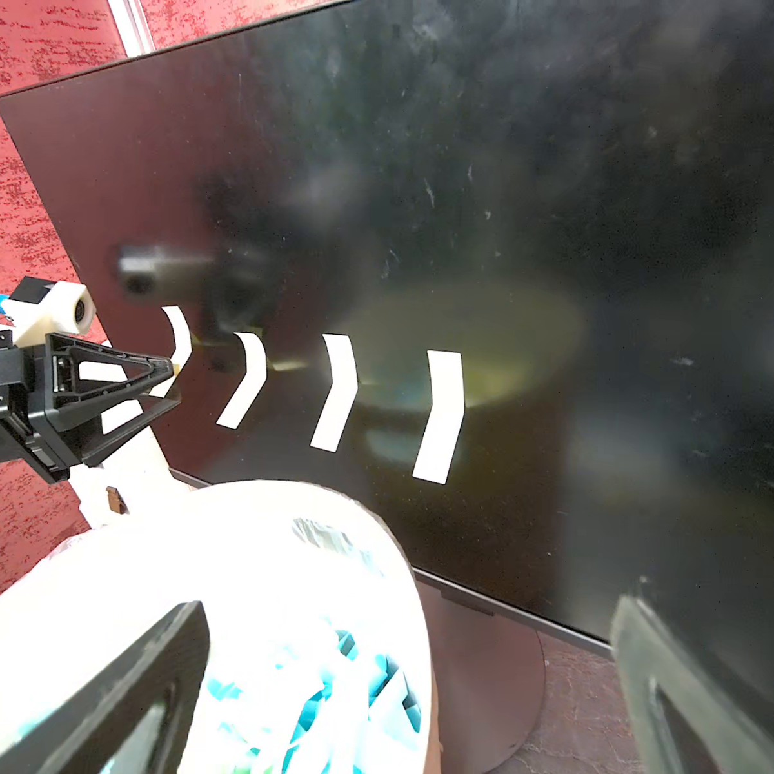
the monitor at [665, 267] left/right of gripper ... Right
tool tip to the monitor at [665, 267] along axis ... 11.1 centimeters
